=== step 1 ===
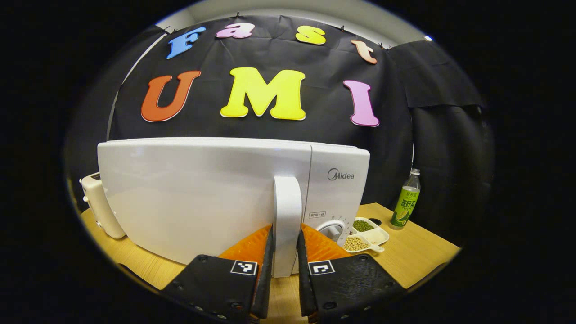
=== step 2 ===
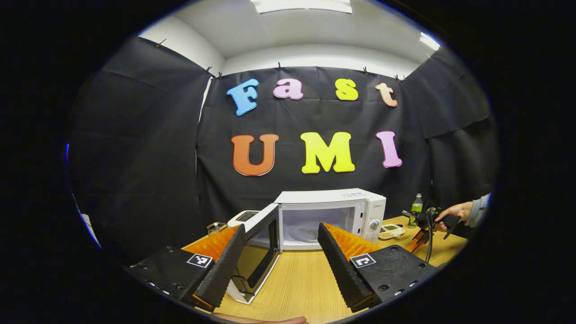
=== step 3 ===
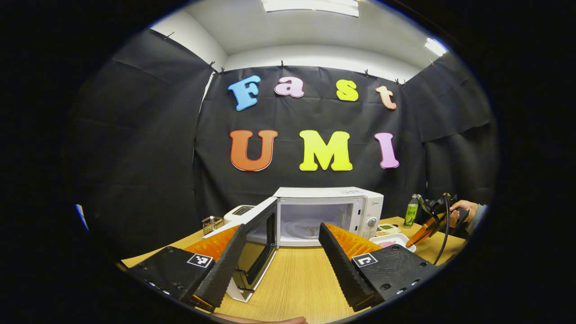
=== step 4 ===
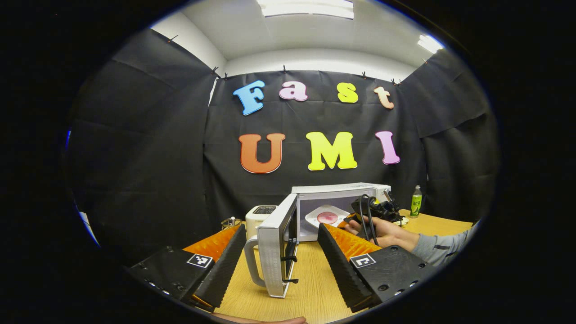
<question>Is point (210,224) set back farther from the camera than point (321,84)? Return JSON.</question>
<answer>{"value": false}</answer>
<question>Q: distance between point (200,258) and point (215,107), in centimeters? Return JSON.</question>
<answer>{"value_cm": 117.7}</answer>
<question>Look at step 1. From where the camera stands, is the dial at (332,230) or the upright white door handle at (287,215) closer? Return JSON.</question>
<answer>{"value": "upright white door handle"}</answer>
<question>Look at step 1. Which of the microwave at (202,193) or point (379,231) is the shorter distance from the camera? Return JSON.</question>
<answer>{"value": "microwave at (202,193)"}</answer>
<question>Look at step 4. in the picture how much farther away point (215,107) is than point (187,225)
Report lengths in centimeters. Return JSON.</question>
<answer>{"value_cm": 30.4}</answer>
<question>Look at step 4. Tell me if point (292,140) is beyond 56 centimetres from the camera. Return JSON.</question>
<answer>{"value": true}</answer>
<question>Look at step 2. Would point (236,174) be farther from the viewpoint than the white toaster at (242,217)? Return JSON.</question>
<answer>{"value": true}</answer>
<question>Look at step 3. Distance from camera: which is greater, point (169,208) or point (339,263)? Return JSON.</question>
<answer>{"value": "point (169,208)"}</answer>
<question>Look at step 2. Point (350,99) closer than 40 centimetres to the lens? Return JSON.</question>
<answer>{"value": false}</answer>
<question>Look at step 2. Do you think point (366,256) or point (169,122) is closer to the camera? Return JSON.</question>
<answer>{"value": "point (366,256)"}</answer>
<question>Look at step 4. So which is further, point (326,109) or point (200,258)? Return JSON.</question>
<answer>{"value": "point (326,109)"}</answer>
